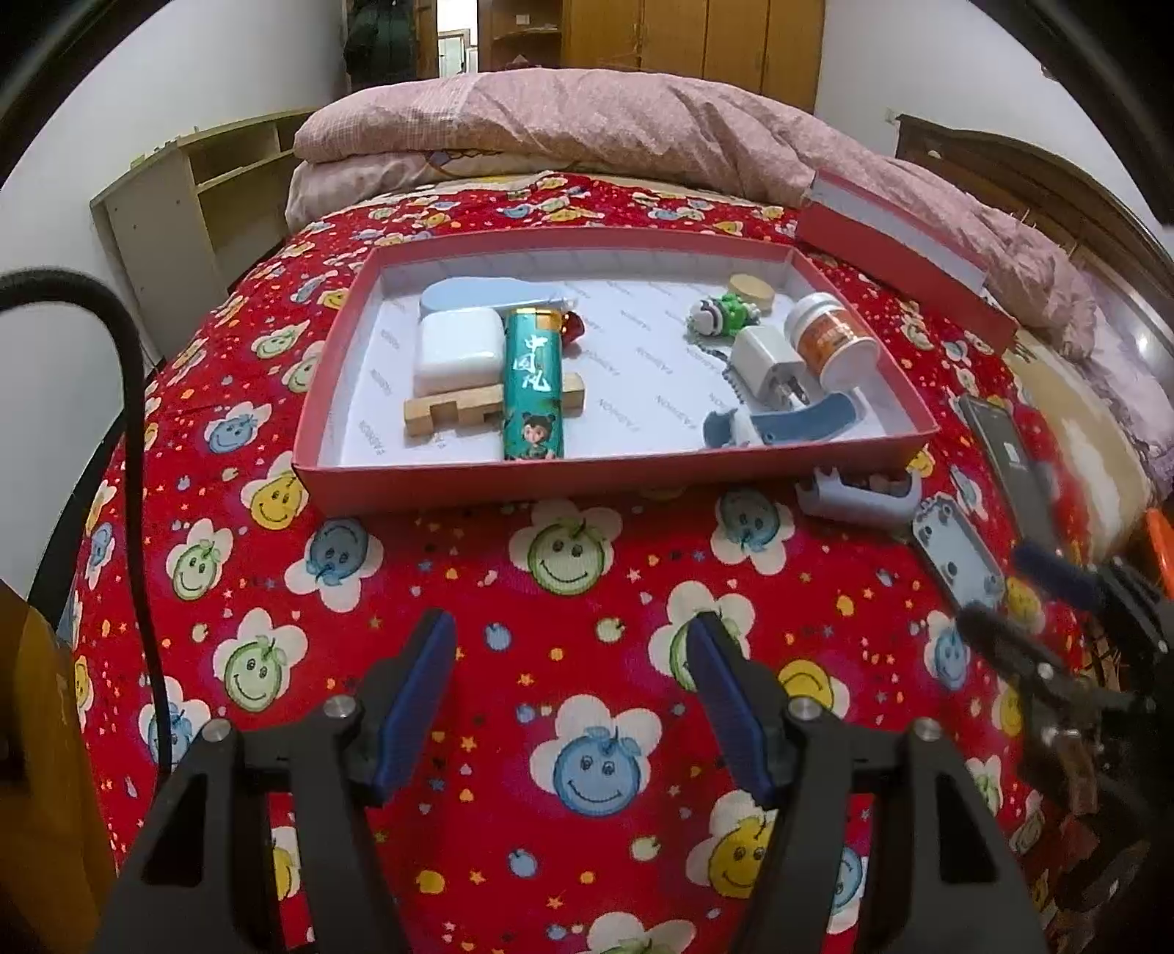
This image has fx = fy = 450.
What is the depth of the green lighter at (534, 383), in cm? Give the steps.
True size ≈ 2.3 cm
Endpoints: (503, 383), (562, 383)
Size in pixels = 562 − 503 = 59 px
Depth = focal length × true size ÷ size in pixels = 450 × 2.3 ÷ 59 = 17.5 cm
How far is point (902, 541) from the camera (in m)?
0.17
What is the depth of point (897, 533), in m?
0.17
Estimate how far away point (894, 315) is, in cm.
28.8
